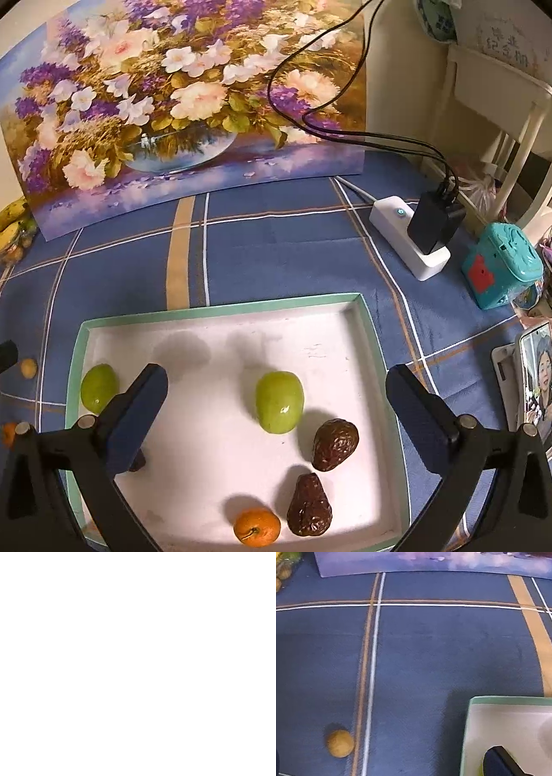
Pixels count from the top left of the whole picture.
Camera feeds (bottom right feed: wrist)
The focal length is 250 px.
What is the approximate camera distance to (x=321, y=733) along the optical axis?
0.760 feet

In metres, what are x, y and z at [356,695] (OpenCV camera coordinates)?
(-0.061, 0.033, 0.252)

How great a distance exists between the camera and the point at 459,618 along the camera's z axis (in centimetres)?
30.2

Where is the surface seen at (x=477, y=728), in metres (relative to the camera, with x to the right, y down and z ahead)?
(0.064, 0.063, 0.233)

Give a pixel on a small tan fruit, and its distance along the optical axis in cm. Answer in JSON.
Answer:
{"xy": [340, 743], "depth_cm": 21.0}

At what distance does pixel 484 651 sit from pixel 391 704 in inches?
4.78

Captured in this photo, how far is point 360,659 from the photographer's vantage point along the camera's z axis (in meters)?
0.273

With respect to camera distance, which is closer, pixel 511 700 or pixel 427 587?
pixel 511 700

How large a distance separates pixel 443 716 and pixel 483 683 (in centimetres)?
5.7

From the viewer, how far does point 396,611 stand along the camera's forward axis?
0.309 metres

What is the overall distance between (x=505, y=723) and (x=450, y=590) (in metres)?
0.191

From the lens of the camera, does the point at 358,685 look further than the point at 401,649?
No

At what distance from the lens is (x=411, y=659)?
27.3cm

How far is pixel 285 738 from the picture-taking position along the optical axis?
22.7 centimetres

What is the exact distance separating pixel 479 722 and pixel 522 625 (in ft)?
0.473

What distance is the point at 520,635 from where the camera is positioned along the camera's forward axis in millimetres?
286

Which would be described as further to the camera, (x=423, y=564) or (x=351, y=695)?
(x=423, y=564)

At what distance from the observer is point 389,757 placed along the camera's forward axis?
0.728 feet
